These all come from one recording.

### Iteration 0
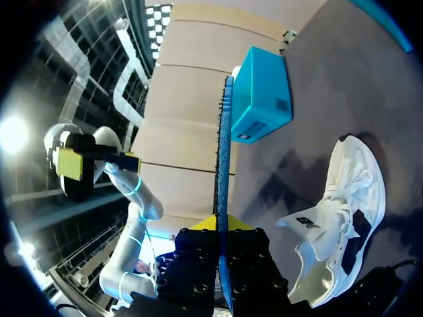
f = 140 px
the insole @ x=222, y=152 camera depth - 0.09 meters
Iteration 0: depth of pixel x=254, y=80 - 0.37 meters

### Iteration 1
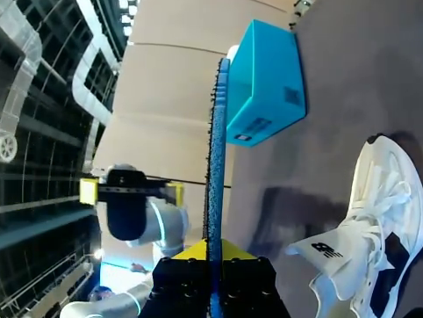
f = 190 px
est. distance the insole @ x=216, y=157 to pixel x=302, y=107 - 0.38 meters

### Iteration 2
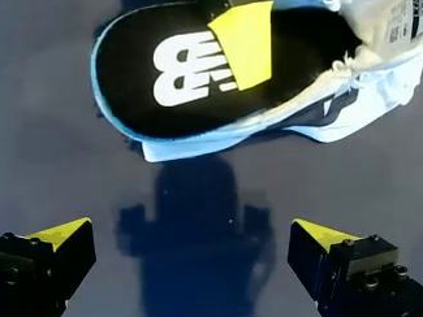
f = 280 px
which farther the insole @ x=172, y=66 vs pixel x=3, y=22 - pixel x=3, y=22

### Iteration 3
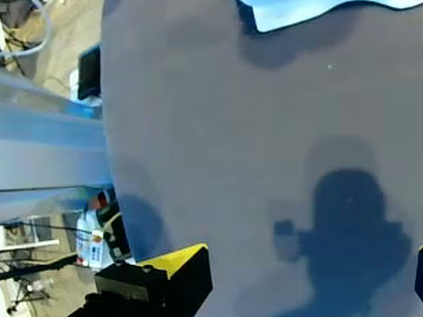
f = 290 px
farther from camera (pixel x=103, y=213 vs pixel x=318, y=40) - pixel x=103, y=213
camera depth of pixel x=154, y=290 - 0.08 meters
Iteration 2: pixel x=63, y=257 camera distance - 0.08 meters
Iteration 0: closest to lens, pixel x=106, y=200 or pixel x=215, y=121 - pixel x=215, y=121
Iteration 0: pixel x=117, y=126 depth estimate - 4.77 meters
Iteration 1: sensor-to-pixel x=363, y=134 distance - 0.22 meters
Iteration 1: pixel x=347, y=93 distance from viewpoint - 0.25 meters
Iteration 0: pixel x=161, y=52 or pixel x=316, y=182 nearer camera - pixel x=316, y=182
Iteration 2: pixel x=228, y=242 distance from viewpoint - 0.23 meters
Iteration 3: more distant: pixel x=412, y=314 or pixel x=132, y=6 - pixel x=132, y=6
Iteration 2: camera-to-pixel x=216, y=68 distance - 0.12 meters
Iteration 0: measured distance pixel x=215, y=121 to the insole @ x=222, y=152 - 1.80 meters
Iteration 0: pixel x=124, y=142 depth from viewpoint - 5.34 meters
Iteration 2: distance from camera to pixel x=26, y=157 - 0.22 meters
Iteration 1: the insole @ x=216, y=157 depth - 0.09 meters
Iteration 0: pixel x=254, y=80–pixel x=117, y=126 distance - 6.05 meters
